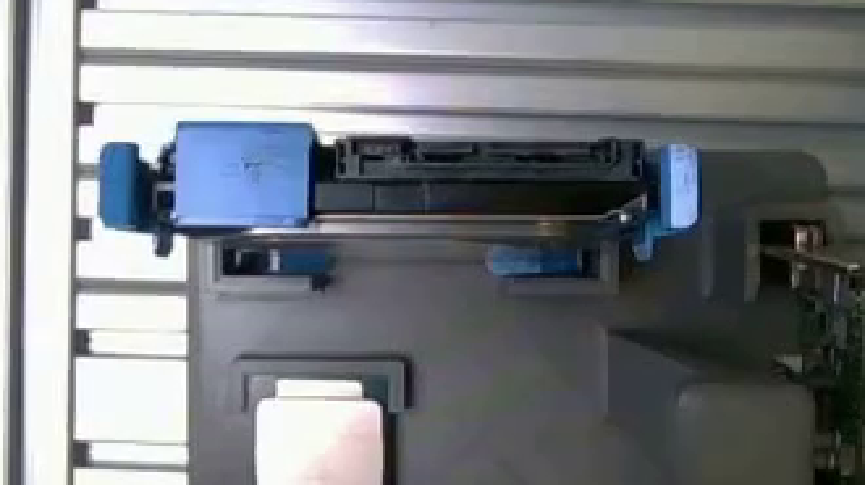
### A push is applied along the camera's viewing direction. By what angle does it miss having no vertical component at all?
89 deg

